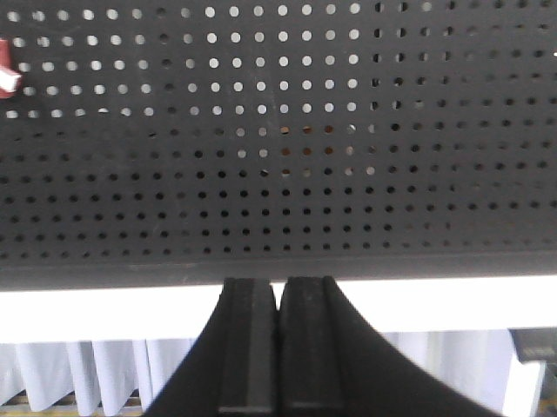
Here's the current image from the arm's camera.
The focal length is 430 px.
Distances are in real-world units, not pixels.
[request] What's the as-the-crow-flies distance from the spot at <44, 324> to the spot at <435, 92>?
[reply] 34.6 cm or so.
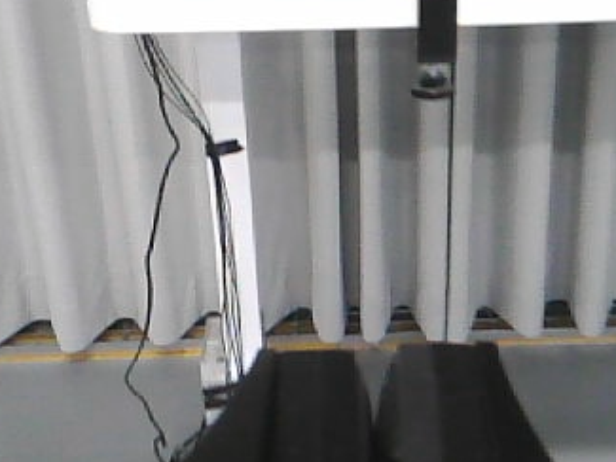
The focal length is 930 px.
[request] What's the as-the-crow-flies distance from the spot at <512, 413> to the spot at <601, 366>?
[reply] 161.6 cm or so.
